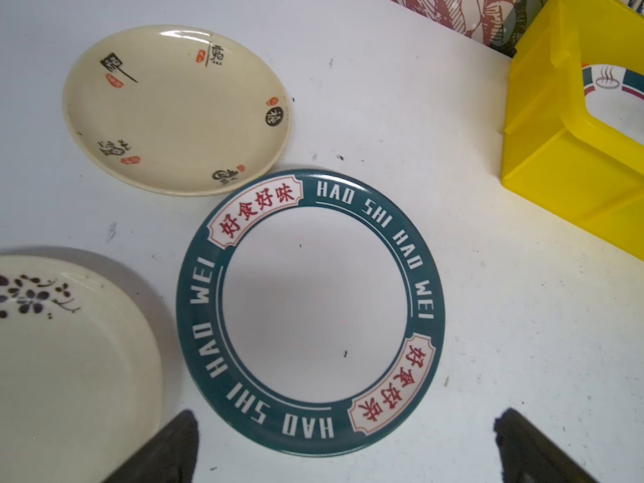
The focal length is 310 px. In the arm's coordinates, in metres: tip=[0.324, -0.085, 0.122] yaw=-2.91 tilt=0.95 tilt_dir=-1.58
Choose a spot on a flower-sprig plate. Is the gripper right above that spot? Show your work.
Flower-sprig plate: pixel (28, 361)
Where the gripper would land: (292, 415)
Error right in the image ≈ -0.140 m
Error up in the image ≈ 0.026 m
Image right, in the arm's axes = (cos(yaw), sin(yaw)) = (cos(-2.91), sin(-2.91)) = (-0.973, -0.230)
Image up, in the arm's axes = (-sin(yaw), cos(yaw)) = (0.230, -0.973)
Move = error right × image right + error up × image up = -0.140 × (-0.973, -0.230) + 0.026 × (0.230, -0.973) = (0.142, 0.007) m
Target = tip + move = (0.324, -0.085) + (0.142, 0.007) = (0.466, -0.078) m
Length of the move = √(0.142² + 0.007²) = 0.142 m
Lined up (within 0.02 m)? 0.142 ≥ 0.02, so no
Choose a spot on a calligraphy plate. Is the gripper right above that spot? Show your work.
Calligraphy plate: pixel (175, 109)
Where the gripper would land: (292, 415)
Error right in the image ≈ -0.105 m
Error up in the image ≈ 0.200 m
Image right, in the arm's axes = (cos(yaw), sin(yaw)) = (cos(-2.91), sin(-2.91)) = (-0.973, -0.230)
Image up, in the arm's axes = (-sin(yaw), cos(yaw)) = (0.230, -0.973)
Move = error right × image right + error up × image up = -0.105 × (-0.973, -0.230) + 0.200 × (0.230, -0.973) = (0.148, -0.170) m
Target = tip + move = (0.324, -0.085) + (0.148, -0.170) = (0.472, -0.255) m
Length of the move = √(0.148² + (-0.170)²) = 0.225 m
Lined up (within 0.02 m)? 0.225 ≥ 0.02, so no
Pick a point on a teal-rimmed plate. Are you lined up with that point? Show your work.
Teal-rimmed plate: pixel (311, 309)
Where the gripper would land: (292, 415)
Error right in the image ≈ 0.011 m
Error up in the image ≈ 0.062 m
Image right, in the arm's axes = (cos(yaw), sin(yaw)) = (cos(-2.91), sin(-2.91)) = (-0.973, -0.230)
Image up, in the arm's axes = (-sin(yaw), cos(yaw)) = (0.230, -0.973)
Move = error right × image right + error up × image up = 0.011 × (-0.973, -0.230) + 0.062 × (0.230, -0.973) = (0.004, -0.063) m
Target = tip + move = (0.324, -0.085) + (0.004, -0.063) = (0.328, -0.148) m
Length of the move = √(0.004² + (-0.063)²) = 0.063 m
Lined up (within 0.02 m)? 0.063 ≥ 0.02, so no
